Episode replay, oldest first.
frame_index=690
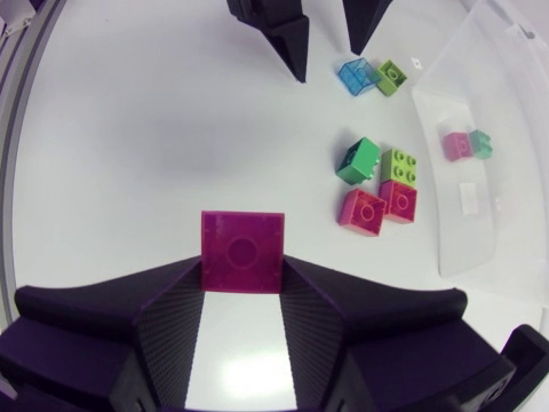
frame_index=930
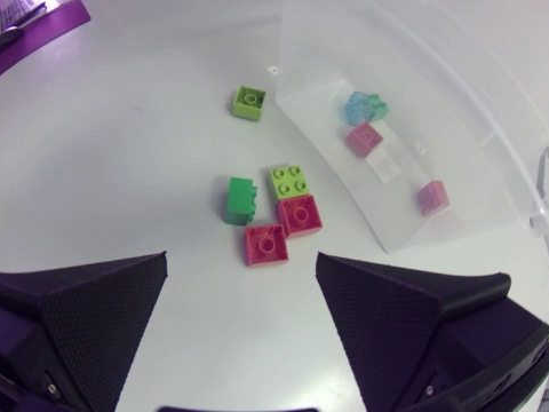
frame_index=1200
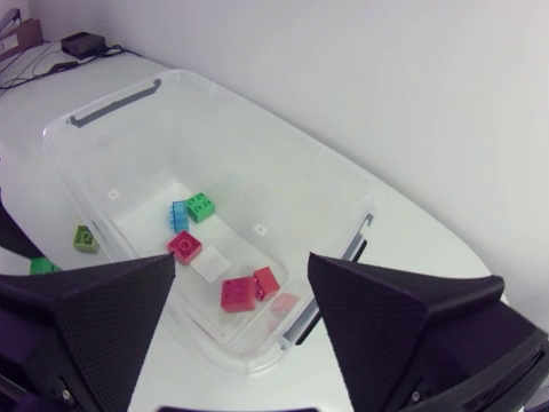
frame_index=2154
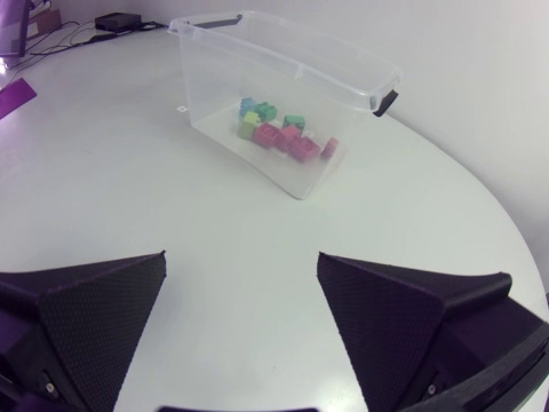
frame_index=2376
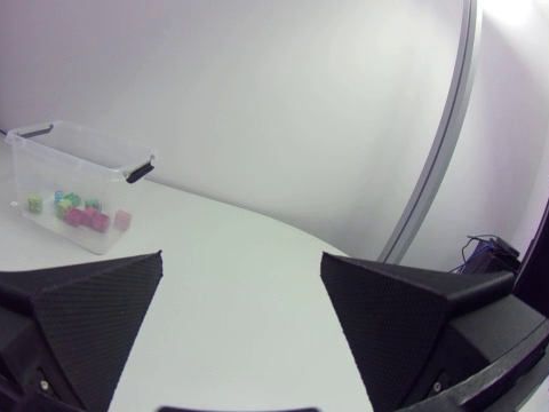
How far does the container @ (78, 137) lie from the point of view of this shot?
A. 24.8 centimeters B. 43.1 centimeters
B.
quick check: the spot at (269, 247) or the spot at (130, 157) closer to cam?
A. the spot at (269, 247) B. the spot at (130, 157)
B.
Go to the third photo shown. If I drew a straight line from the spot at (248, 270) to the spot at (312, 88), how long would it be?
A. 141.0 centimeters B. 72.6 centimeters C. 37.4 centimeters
C.
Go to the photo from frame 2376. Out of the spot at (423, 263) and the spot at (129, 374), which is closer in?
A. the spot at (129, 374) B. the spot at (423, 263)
A.
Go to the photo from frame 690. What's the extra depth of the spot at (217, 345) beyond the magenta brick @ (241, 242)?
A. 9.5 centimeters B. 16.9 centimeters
A.
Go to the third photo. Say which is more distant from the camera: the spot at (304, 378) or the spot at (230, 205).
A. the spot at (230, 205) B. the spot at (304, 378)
A.
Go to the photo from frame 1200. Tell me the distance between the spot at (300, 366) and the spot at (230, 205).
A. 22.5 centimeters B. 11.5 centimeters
A.
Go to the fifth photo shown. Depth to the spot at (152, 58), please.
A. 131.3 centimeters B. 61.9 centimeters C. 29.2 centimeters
B.
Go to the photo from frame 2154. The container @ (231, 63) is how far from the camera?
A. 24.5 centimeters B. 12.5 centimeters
A.
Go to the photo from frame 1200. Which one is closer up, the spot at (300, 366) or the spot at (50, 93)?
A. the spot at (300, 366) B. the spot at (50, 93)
A.
